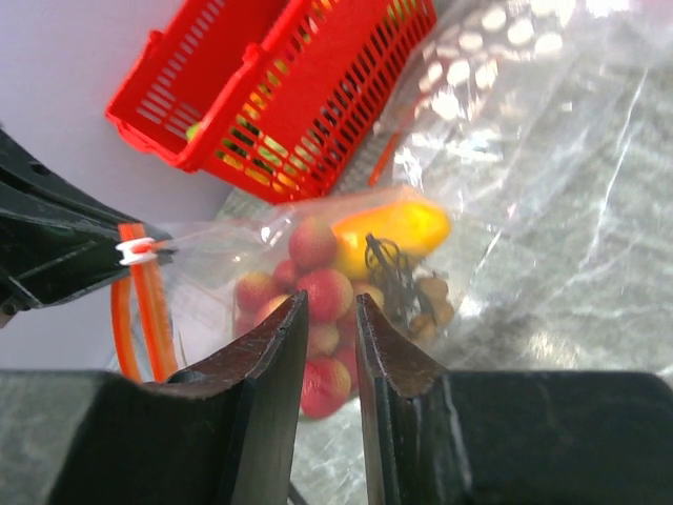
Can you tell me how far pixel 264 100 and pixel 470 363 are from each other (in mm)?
377

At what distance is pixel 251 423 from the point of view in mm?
72

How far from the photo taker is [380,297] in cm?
29.7

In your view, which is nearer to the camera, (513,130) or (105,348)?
(513,130)

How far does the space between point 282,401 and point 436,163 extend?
0.499 meters

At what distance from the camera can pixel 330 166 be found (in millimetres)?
622

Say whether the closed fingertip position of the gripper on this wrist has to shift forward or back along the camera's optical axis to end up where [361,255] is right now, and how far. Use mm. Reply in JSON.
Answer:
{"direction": "forward", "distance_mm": 144}

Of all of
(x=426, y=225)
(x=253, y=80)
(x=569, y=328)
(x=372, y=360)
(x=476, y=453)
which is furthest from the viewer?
(x=253, y=80)

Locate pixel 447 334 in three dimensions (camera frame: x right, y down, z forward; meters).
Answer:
(0.116, 0.094, 0.462)

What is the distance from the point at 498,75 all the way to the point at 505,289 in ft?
0.770

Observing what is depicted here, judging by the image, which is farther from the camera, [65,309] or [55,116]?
[65,309]

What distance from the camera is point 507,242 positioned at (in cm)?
46.4

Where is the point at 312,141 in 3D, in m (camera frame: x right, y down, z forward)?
(-0.043, -0.149, 0.567)

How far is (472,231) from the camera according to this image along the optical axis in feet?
1.612

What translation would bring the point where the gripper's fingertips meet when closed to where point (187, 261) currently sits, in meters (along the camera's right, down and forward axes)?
(-0.084, -0.012, 0.086)

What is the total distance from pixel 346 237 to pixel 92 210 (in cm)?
15.6

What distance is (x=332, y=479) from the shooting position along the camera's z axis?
0.472 meters

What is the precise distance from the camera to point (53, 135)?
61.2 centimetres

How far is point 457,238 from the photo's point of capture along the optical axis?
49.9 cm

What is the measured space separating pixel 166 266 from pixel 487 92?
389 mm

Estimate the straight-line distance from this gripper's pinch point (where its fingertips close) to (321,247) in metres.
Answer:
0.130

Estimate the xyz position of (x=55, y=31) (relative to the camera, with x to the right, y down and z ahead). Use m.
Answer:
(-0.403, -0.305, 0.570)

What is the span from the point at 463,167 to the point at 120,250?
0.428m

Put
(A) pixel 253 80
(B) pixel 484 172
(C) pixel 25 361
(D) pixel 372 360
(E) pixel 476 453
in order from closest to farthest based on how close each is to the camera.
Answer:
(E) pixel 476 453 < (D) pixel 372 360 < (A) pixel 253 80 < (B) pixel 484 172 < (C) pixel 25 361

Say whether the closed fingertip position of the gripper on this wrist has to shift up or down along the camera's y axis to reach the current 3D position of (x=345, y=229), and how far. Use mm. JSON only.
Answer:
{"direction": "up", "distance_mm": 33}

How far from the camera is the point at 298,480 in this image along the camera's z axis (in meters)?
0.496

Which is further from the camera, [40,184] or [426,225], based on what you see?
[426,225]
